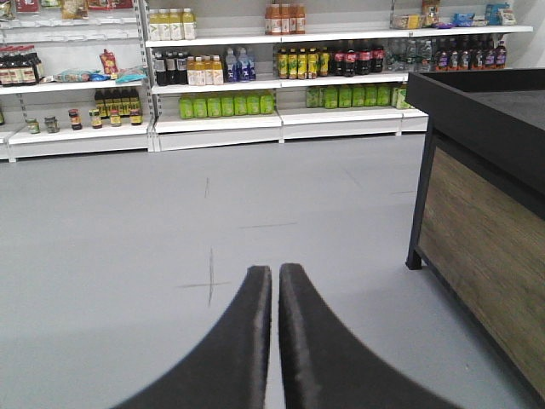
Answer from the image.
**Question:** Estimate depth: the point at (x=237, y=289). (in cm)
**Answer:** Approximately 161.9 cm.

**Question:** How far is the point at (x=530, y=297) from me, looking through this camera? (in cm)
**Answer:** About 104.0 cm.

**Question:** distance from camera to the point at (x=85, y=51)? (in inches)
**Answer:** Roughly 120.5 in from the viewpoint.

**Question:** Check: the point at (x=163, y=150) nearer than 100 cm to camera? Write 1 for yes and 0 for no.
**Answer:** 0

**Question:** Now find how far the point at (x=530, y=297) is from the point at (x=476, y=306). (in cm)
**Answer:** Roughly 24.8 cm in a straight line.

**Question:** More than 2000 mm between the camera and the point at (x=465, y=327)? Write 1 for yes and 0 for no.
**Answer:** 0

